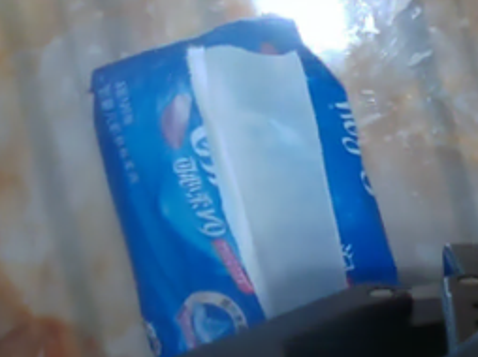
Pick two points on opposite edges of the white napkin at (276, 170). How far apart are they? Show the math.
Physical span ≈ 4.2 cm
Edges: (220, 185), (323, 159)
Span in the image = √((323 − 220)² + (185 − 159)²) = 106 px
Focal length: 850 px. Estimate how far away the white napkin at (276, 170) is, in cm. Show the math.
Distance from the camera = focal length × physical span / span in the image = 850 × 4.2 / 106 = 33.7 cm
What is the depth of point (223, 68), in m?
0.34
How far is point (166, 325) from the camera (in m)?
0.35
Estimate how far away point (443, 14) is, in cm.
40.3
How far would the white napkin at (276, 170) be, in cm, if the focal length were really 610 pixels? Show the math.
Distance from the camera = focal length × physical span / span in the image = 610 × 4.2 / 106 = 24.2 cm
